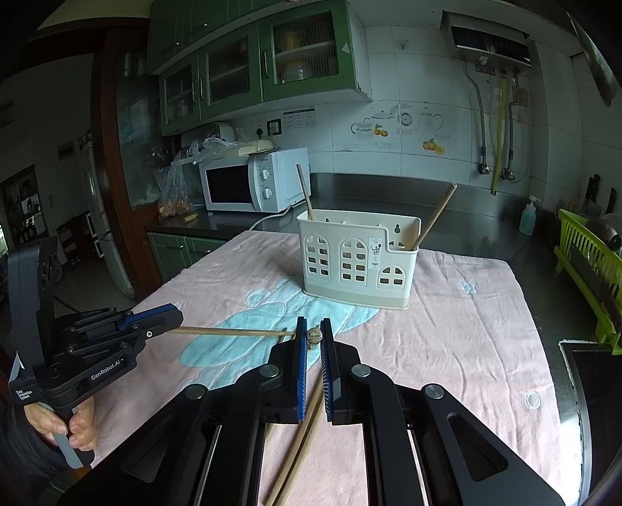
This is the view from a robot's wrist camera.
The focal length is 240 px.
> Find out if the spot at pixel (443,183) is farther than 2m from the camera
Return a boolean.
false
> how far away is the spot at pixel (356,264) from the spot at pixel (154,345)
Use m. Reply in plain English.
The vector from the spot at pixel (154,345) to the spot at pixel (356,264) has a length of 0.370m.
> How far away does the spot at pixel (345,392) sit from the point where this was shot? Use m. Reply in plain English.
In this image, the depth of the spot at pixel (345,392) is roughly 0.072m.
